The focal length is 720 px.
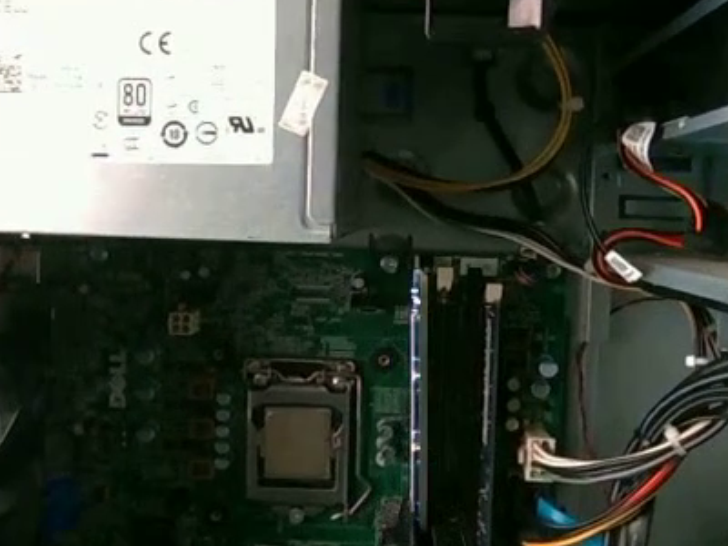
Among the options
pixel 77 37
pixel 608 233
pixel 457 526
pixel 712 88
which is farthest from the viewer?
pixel 608 233

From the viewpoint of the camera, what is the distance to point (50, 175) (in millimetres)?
183

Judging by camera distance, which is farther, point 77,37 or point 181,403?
point 181,403

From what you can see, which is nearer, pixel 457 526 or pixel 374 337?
pixel 457 526

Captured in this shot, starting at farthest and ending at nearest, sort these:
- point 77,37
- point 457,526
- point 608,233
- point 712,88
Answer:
1. point 608,233
2. point 712,88
3. point 77,37
4. point 457,526

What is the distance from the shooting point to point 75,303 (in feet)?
1.079

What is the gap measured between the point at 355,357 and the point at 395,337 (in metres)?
0.020

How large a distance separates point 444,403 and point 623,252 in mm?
97

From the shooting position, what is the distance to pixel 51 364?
33.3cm

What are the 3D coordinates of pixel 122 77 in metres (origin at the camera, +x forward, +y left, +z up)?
(0.180, 0.061, 0.049)

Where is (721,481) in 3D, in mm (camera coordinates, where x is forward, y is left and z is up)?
(346, -173, -101)

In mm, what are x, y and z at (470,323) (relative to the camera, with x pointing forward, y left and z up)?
(311, -46, -21)

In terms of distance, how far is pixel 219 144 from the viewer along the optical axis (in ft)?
0.593

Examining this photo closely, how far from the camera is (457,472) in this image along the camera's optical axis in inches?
12.25

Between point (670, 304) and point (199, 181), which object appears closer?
point (199, 181)

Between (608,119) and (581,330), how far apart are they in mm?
96

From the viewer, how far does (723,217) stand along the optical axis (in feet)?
0.803

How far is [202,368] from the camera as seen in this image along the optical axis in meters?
0.329

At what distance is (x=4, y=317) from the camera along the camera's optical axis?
299mm

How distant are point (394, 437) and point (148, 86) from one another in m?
0.203

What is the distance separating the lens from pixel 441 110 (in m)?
0.327

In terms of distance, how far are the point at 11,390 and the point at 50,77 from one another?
140 mm

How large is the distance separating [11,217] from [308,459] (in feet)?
0.602
